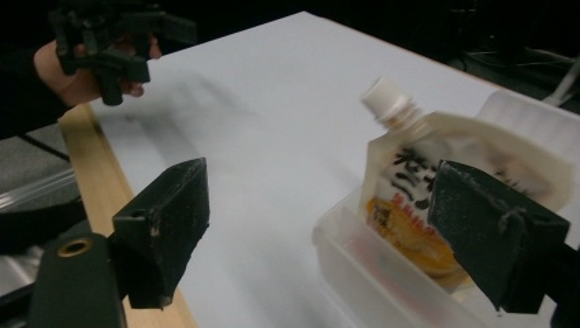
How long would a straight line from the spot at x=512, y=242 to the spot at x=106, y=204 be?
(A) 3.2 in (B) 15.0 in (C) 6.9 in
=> (B) 15.0 in
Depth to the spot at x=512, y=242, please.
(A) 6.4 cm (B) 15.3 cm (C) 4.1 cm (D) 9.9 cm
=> (A) 6.4 cm
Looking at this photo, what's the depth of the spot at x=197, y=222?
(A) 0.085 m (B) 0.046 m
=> (A) 0.085 m
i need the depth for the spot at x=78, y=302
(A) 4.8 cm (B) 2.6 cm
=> (A) 4.8 cm
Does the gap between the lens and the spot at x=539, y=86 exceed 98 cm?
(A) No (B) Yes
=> (B) Yes
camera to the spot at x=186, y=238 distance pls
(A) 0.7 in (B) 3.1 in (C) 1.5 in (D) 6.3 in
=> (B) 3.1 in
